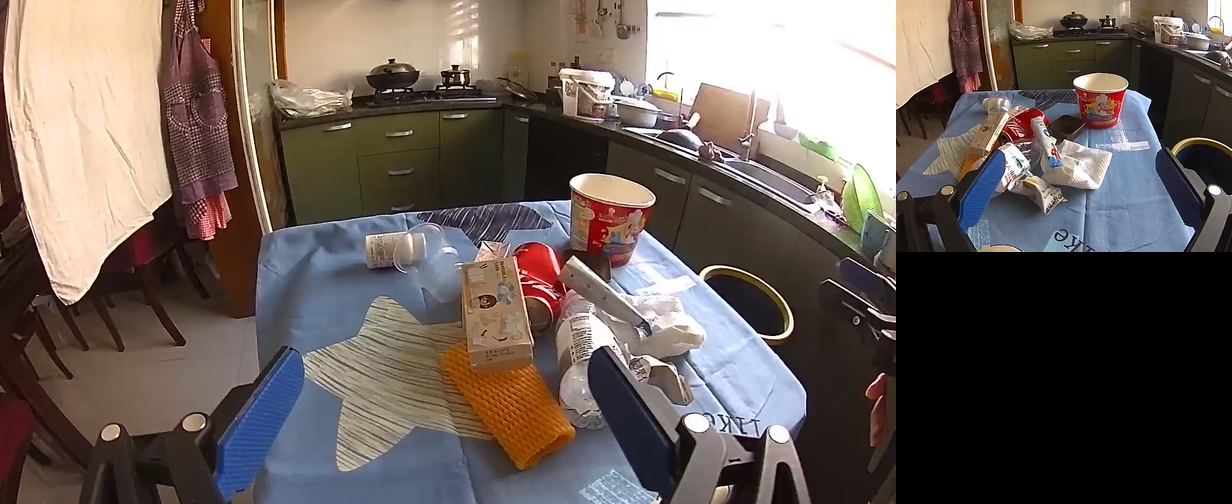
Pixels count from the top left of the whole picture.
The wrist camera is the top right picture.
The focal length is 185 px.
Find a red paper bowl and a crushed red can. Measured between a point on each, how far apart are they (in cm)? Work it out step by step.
Red paper bowl: at (1100, 100), depth: about 41.2 cm
Crushed red can: at (1022, 126), depth: about 39.4 cm
Gap across the image: about 18.0 cm
Depth gap = 41.2 - 39.4 = 1.8 cm
Straight-line distance = sqrt(gap across the image^2 + depth gap^2) = sqrt(18.0^2 + 1.8^2) = 18.1 cm
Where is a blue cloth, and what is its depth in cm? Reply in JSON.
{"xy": [1125, 202], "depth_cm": 25.8}
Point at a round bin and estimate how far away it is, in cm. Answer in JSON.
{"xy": [1210, 165], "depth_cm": 42.8}
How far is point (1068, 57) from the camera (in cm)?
193.8
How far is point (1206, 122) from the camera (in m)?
0.769
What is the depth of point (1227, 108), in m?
0.613
